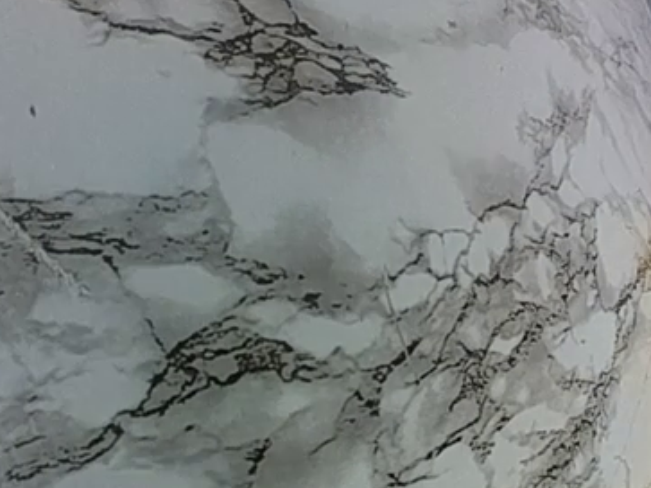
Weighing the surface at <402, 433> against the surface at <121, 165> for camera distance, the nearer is the surface at <121, 165>.
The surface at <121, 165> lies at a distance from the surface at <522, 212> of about 15 cm.
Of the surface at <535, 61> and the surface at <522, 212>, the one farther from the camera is the surface at <535, 61>.
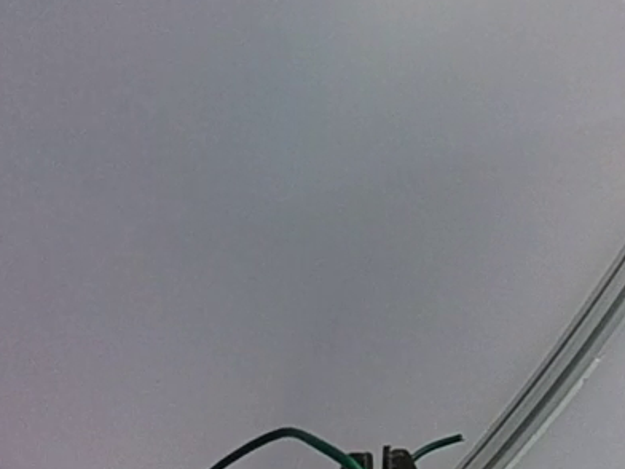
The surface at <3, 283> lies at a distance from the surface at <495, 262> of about 55 cm.
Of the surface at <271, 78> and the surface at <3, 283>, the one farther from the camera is the surface at <3, 283>.
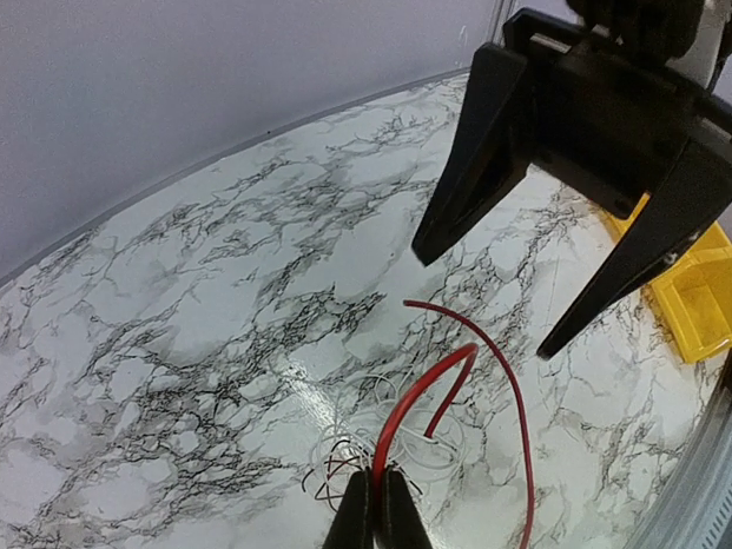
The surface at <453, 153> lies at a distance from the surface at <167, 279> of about 40 cm.
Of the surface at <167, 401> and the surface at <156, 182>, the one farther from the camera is the surface at <156, 182>.
